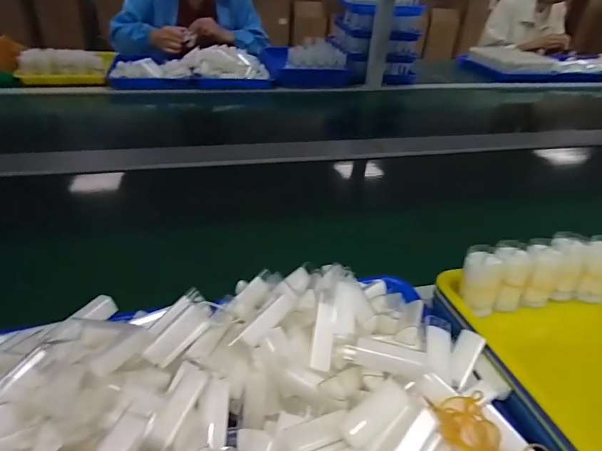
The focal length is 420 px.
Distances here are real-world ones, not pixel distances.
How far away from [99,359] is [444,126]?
7.923 feet

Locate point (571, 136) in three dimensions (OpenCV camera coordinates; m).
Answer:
(0.813, -0.268, 1.273)

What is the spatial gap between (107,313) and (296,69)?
107.1 cm

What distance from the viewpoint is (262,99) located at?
1606 mm

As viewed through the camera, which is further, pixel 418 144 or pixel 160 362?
pixel 418 144

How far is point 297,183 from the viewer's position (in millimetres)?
1303

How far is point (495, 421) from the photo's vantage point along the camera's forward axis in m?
0.33

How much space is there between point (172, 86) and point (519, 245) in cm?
105.0

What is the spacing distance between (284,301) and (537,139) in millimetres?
1228

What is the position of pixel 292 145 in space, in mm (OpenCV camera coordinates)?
(-26, -240, 1248)

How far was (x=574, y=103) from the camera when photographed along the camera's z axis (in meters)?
1.99

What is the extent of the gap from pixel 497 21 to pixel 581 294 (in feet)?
5.96

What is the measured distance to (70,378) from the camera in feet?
0.97

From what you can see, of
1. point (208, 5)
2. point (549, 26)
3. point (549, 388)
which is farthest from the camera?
point (549, 26)

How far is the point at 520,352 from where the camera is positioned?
1.788 ft

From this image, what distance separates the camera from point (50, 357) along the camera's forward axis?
0.30 m

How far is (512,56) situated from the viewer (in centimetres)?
155.4

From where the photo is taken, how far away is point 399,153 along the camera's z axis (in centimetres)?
124.5

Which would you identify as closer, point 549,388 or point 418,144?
point 549,388

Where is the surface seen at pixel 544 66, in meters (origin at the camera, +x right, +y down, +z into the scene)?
(0.871, -0.572, 1.516)

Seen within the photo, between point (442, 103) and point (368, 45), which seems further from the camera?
point (442, 103)

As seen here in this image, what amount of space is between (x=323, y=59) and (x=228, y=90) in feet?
1.00

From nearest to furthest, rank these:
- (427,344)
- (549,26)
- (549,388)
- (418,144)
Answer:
(427,344)
(549,388)
(418,144)
(549,26)
